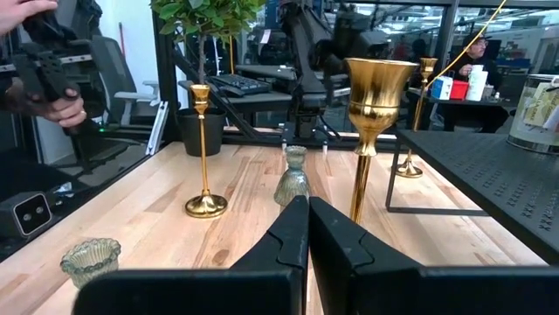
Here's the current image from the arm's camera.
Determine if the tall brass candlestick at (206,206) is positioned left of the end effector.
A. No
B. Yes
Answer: B.
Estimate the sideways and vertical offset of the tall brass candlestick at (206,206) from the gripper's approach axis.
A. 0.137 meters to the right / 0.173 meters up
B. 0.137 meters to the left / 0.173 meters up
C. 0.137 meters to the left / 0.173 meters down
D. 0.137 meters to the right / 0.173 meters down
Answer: C.
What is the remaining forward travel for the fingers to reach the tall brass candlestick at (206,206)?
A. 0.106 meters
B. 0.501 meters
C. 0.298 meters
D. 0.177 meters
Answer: C.
